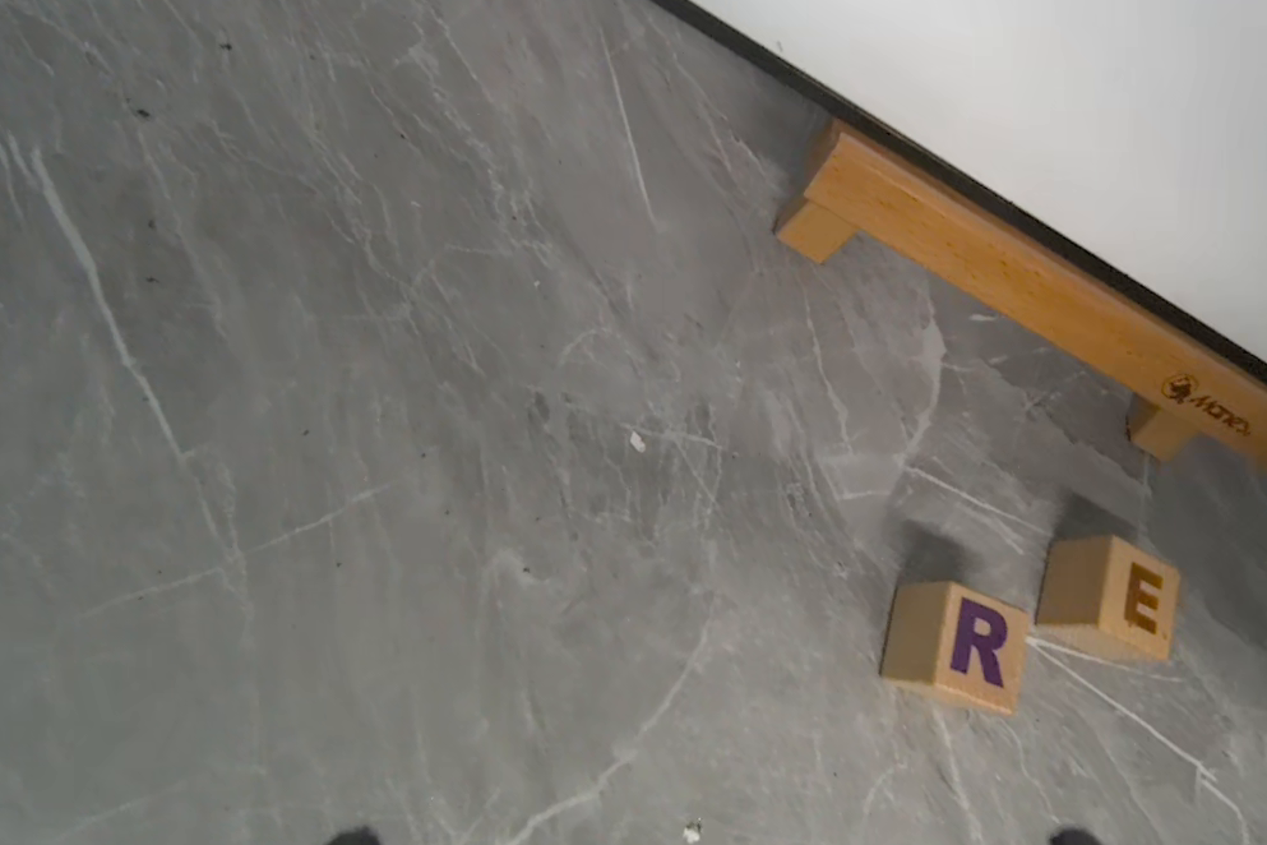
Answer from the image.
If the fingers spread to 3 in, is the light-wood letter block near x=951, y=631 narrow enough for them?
Yep.
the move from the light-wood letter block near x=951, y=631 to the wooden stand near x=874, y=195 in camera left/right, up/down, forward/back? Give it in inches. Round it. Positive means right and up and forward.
[-1, +5, +0]
